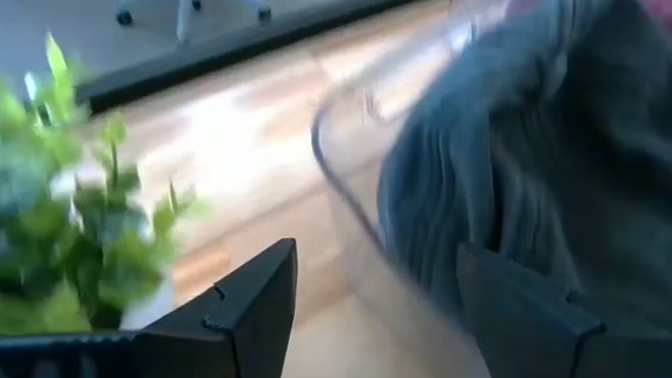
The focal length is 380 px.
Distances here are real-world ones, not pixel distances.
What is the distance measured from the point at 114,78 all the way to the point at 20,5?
7.271ft

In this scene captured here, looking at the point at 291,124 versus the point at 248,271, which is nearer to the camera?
the point at 248,271

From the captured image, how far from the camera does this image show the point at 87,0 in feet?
6.194

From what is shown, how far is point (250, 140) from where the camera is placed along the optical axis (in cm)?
26.7

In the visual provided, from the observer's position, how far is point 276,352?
0.275 feet

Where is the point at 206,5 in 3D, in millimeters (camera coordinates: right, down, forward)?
(-627, -895, 1870)

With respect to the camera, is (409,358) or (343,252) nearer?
(409,358)

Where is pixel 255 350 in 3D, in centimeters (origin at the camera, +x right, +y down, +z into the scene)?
(-1.5, 2.9, 6.9)

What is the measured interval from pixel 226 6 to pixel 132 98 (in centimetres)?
181.3

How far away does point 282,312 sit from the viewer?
0.087 meters

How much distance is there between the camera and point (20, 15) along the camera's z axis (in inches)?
71.53

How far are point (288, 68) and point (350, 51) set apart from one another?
0.183 ft

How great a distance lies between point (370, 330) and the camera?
0.639 ft

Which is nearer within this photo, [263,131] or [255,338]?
[255,338]

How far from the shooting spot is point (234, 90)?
29.6 centimetres

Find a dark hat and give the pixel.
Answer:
[557,152]

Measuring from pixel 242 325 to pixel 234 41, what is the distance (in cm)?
29.5

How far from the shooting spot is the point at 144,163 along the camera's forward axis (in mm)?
257
